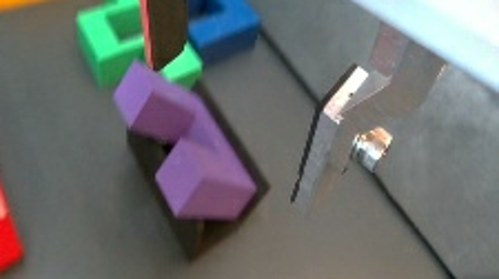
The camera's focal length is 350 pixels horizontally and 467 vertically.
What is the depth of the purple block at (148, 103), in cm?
30.0
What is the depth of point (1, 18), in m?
0.404
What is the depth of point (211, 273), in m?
0.313
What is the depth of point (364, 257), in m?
0.352
